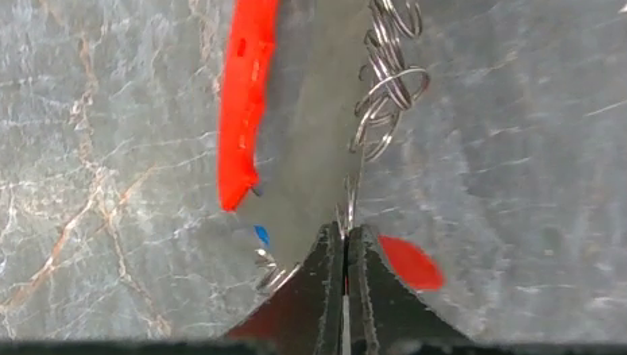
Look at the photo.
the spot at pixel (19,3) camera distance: 225 mm
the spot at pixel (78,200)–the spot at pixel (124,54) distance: 61 mm
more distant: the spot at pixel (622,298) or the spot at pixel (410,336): the spot at pixel (622,298)
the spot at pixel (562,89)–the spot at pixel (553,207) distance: 55 mm
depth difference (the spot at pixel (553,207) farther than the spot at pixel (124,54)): 37 mm
